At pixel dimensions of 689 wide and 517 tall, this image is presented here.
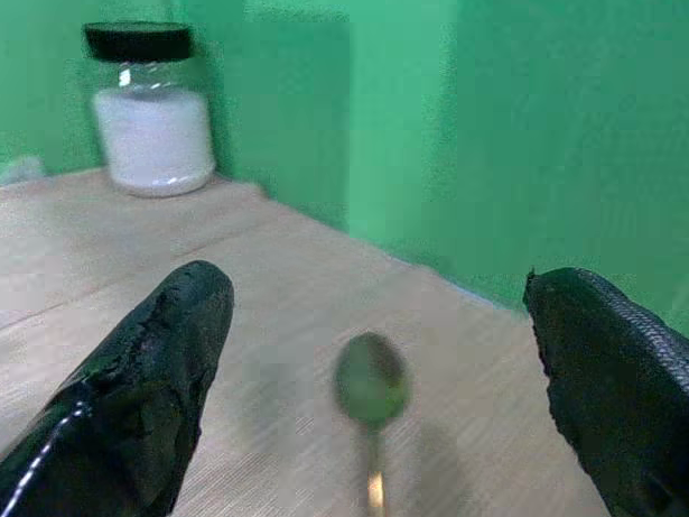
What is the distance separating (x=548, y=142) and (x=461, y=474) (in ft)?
0.584

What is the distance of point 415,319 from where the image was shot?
303 mm

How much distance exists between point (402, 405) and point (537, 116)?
17.4cm

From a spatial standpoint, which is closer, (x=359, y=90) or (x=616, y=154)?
(x=616, y=154)

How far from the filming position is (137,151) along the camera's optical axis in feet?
1.441

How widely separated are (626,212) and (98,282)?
1.134 feet

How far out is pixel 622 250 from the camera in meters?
0.240

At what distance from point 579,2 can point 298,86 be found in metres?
0.221

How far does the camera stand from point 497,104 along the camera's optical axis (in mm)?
261

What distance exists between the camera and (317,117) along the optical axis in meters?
0.371

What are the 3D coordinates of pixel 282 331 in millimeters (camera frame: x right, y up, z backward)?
(-39, -47, -291)

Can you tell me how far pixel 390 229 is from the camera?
0.357 metres

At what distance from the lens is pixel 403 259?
0.358 metres

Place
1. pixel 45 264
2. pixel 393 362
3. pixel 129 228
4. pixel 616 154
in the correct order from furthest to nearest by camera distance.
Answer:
pixel 129 228 > pixel 45 264 > pixel 393 362 > pixel 616 154

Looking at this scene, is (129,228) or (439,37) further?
(129,228)

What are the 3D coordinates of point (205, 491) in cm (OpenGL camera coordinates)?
(-6.1, -10.3, -20.1)

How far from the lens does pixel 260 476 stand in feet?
0.680
